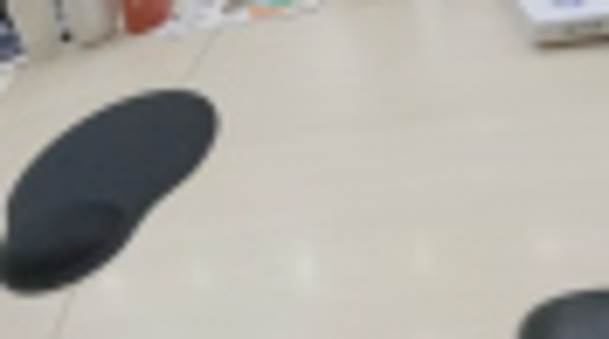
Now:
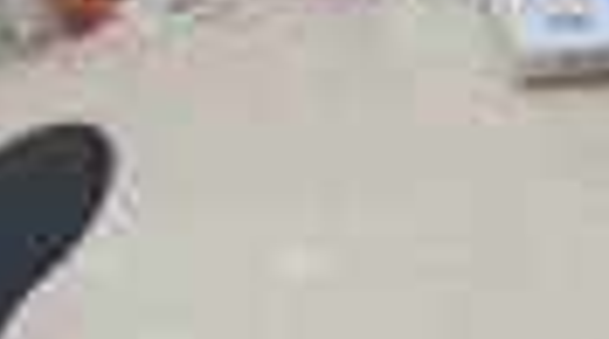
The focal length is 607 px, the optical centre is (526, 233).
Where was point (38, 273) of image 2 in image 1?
[162, 190]
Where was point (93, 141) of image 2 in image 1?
[192, 101]
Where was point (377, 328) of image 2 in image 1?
[455, 192]
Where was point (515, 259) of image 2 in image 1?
[545, 150]
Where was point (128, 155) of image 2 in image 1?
[227, 110]
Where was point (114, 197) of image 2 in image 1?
[222, 138]
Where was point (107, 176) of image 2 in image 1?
[213, 123]
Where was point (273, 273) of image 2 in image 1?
[372, 168]
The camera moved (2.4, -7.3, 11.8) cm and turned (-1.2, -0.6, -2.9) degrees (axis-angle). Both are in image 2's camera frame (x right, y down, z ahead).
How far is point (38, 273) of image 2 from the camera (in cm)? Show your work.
Match in image 1: (162, 190)
Lens distortion: too large to triangulate
Estimated depth ≈ 24.9 cm
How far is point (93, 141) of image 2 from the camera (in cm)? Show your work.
Match in image 1: (192, 101)
Lens distortion: too large to triangulate
Estimated depth ≈ 33.4 cm
